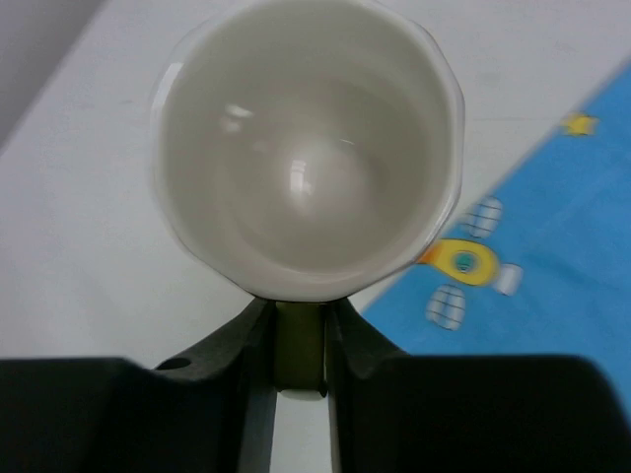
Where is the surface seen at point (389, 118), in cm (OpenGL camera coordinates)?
(2.1, 3.6, -11.5)

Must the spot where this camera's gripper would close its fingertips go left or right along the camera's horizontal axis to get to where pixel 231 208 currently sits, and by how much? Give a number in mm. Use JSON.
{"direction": "left", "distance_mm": 20}

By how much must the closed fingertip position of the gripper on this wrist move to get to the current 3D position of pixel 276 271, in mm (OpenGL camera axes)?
(-6, 10, 41)

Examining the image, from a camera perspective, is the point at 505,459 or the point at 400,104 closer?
the point at 505,459

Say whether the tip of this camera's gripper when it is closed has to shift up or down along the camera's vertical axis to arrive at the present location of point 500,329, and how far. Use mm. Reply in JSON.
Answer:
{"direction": "down", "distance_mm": 23}

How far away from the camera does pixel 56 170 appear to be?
284mm

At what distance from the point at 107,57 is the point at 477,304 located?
0.956 ft

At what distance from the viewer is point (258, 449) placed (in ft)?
0.28

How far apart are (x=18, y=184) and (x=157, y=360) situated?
0.601 ft

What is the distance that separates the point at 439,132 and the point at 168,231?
0.19 m

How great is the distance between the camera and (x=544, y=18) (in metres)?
0.18

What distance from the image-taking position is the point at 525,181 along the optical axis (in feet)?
0.60

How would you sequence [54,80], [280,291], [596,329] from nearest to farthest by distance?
[280,291], [596,329], [54,80]

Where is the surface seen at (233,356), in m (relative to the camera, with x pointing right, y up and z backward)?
(-0.017, -0.024, -0.079)

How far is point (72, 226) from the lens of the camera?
0.902ft

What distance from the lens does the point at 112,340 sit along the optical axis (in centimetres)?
25.7

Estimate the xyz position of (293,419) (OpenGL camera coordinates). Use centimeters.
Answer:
(-1.3, -9.8, -21.1)

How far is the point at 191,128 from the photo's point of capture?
4.25 inches

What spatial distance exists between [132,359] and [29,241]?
128 millimetres

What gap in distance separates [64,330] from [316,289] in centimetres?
24.9

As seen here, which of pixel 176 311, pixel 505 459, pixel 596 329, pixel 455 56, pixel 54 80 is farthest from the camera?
pixel 54 80

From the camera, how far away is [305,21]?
0.10 meters

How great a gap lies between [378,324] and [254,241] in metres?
0.11

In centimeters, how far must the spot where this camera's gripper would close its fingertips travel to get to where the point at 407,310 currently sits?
7.1

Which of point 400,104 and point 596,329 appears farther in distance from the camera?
point 596,329

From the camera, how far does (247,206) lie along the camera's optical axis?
0.388 feet
